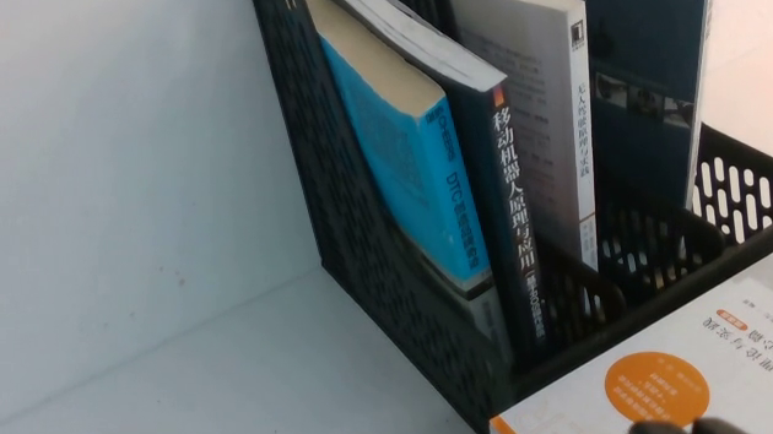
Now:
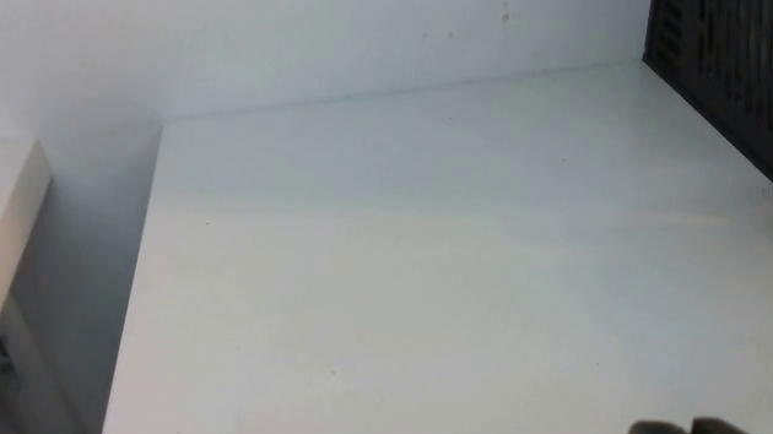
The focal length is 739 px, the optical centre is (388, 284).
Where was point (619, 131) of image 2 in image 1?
[318, 373]
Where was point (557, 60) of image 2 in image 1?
[246, 293]
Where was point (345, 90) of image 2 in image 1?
[41, 395]
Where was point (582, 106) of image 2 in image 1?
[280, 346]
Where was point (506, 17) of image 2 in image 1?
[182, 281]
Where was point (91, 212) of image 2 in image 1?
out of view
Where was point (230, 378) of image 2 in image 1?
out of view
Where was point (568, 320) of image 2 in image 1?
out of view
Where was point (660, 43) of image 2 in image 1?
[332, 258]
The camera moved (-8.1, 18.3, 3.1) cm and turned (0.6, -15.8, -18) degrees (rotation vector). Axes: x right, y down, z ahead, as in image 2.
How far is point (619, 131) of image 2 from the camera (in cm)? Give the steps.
In image 1: (318, 373)
Lens distortion: small
Corrected for the turn = (318, 373) rotated by (-0.6, 15.8, 18) degrees = (494, 387)
Shift in y = 387 - 131 = 256 px
Pixels from centre = 387 - 284 = 103 px
Depth = (focal length × move down - pixels from centre × move ahead) / shift = (739 × 18.3 - 103 × 3.1) / 256 = (13523.7 - 319.3) / 256 = 13204.4 / 256 = 51.6 cm
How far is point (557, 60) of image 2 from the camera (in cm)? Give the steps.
In image 1: (246, 293)
Lens distortion: small
Corrected for the turn = (246, 293) rotated by (-0.6, 15.8, 18) degrees = (451, 288)
Shift in y = 288 - 60 = 228 px
Pixels from centre = 288 - 284 = 4 px
Depth = (focal length × move down - pixels from centre × move ahead) / shift = (739 × 18.3 - 4 × 3.1) / 228 = (13523.7 - 12.4) / 228 = 13511.3 / 228 = 59.3 cm
